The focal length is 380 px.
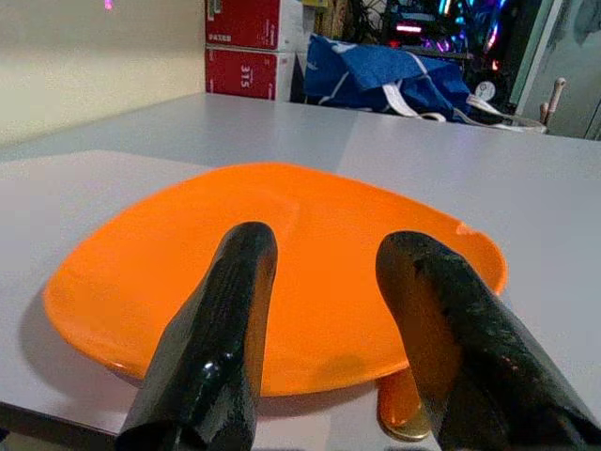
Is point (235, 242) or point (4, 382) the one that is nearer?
point (235, 242)

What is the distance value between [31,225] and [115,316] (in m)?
0.13

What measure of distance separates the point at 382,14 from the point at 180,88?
808 millimetres

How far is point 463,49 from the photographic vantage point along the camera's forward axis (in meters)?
1.22

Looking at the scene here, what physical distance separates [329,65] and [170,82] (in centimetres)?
35.4

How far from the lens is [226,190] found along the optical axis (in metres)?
0.30

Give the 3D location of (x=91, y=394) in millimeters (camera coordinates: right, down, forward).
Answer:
(-77, 64, 139)

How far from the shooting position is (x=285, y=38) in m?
0.80

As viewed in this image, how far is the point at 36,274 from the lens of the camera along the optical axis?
198 mm

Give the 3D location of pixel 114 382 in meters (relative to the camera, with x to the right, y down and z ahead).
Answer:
(-0.071, 0.061, 0.142)

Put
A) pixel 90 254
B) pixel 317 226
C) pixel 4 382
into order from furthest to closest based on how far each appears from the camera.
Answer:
pixel 317 226, pixel 90 254, pixel 4 382

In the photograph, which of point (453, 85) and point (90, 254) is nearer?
point (90, 254)

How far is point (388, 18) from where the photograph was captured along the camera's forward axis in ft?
4.02

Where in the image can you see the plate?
(282, 272)

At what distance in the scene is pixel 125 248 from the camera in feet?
0.72

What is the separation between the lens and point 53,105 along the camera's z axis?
0.45 meters

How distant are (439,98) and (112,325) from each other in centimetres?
85.8

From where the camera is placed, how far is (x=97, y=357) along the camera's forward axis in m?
0.14
